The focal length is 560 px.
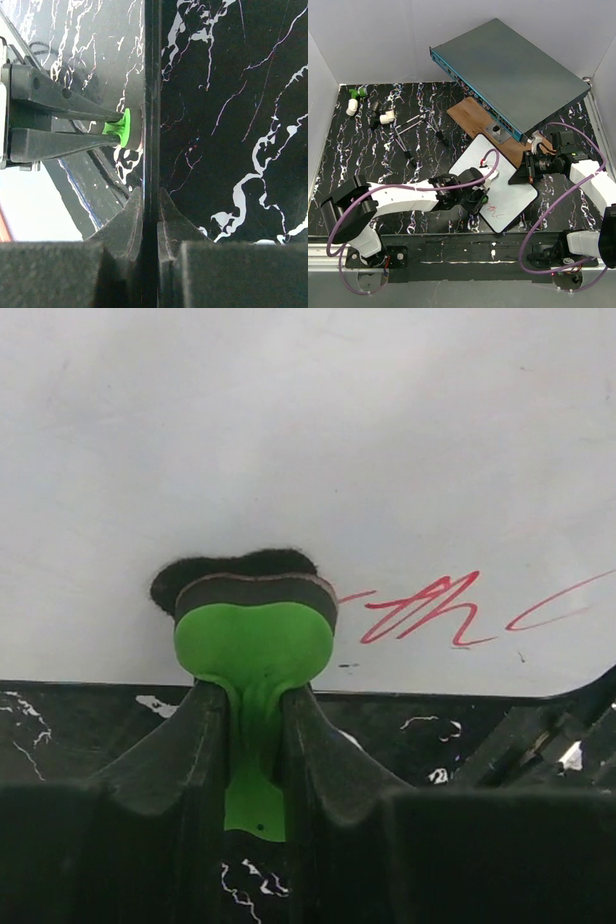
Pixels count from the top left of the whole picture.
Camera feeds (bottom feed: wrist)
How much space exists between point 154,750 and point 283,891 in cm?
13.3

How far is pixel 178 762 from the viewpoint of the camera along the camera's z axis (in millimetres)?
85

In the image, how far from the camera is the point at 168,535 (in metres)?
0.123

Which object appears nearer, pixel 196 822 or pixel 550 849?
pixel 550 849

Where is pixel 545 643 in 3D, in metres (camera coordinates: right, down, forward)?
(0.073, 0.009, 0.179)

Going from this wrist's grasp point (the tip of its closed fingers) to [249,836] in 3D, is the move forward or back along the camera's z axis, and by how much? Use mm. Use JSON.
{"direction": "forward", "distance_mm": 42}

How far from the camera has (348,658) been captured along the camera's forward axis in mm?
171

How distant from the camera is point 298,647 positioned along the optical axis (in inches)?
4.79

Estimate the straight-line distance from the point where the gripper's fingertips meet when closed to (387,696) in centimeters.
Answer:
5.9

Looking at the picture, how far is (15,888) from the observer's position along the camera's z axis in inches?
1.13

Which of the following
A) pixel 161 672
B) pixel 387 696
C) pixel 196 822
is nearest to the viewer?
pixel 196 822

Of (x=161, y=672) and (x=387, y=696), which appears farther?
(x=387, y=696)

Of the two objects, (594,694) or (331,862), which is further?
(594,694)

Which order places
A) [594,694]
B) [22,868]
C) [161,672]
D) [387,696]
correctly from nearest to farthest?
[22,868], [161,672], [387,696], [594,694]

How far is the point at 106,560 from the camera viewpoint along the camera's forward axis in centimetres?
12.7

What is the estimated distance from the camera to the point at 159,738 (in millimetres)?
96

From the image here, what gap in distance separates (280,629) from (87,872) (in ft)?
0.284

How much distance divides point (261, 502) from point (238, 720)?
0.160 feet

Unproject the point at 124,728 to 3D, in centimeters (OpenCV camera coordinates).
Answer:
(-5.9, 3.6, 17.3)

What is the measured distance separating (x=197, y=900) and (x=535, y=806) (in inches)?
1.91

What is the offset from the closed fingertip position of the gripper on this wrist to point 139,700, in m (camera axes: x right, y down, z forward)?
(-0.039, 0.007, 0.023)

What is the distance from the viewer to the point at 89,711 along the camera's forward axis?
0.555 feet

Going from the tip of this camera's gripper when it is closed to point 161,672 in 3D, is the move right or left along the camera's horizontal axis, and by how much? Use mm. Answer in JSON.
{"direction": "left", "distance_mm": 30}

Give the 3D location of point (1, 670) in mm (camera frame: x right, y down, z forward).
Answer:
(-91, 16, 156)

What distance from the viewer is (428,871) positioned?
1.24 inches
